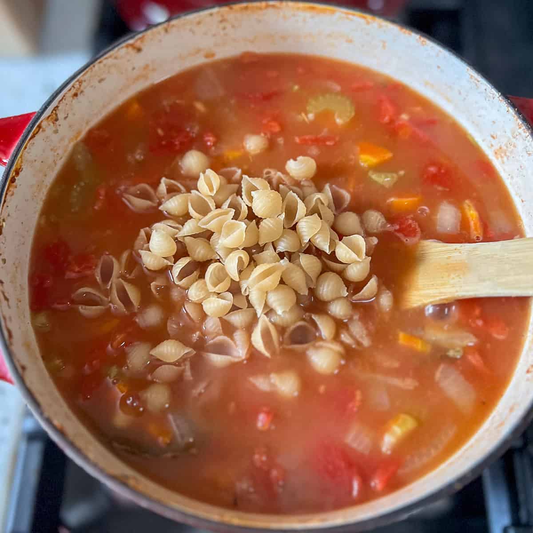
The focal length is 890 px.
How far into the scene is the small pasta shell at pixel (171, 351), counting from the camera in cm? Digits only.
37.7

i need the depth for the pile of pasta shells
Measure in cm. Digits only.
39.2

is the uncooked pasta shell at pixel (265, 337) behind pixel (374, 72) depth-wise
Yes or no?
No.

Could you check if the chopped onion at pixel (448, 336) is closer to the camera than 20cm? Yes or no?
No.

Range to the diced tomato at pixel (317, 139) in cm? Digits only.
43.1

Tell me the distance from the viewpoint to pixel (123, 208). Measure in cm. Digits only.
41.3

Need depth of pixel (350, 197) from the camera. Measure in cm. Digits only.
41.7

